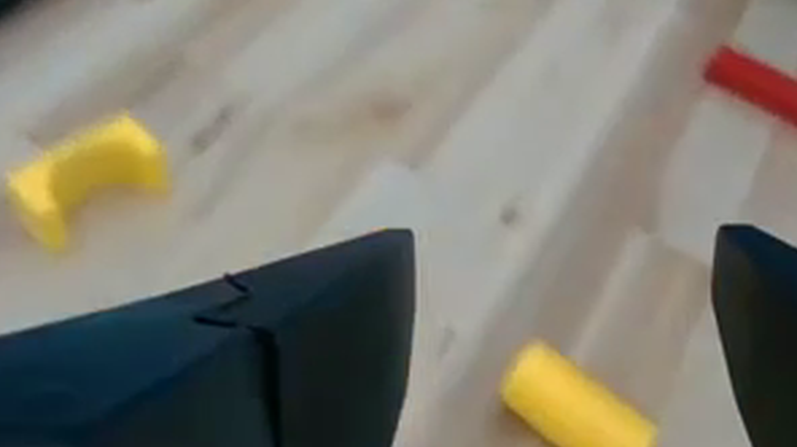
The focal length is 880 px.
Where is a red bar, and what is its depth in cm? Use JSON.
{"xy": [752, 79], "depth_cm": 52.5}
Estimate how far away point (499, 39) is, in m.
0.538
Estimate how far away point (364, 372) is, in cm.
8.3
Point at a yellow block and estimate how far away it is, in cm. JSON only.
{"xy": [111, 157], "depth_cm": 40.5}
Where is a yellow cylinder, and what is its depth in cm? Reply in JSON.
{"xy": [577, 416], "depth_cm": 34.1}
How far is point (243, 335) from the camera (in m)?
0.065
